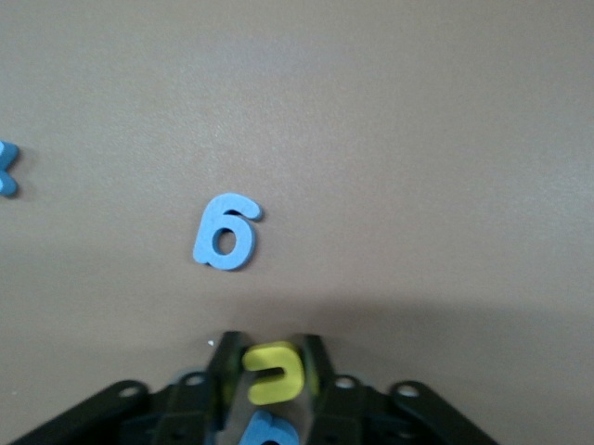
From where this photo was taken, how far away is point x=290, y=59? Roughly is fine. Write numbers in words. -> sixteen centimetres
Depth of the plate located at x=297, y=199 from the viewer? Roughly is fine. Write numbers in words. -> plate not visible
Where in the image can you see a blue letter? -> x=266, y=430
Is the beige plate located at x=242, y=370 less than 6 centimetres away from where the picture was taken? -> no beige plate visible
